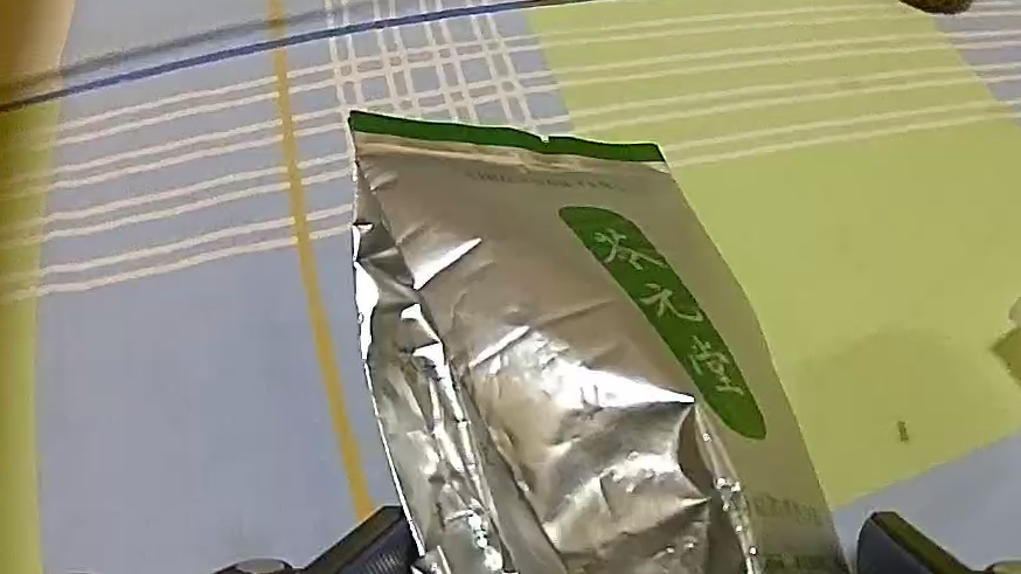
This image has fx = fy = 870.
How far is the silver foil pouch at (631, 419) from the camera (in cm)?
14.9
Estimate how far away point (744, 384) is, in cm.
14.8
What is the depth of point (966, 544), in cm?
18.4
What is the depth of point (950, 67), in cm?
28.2
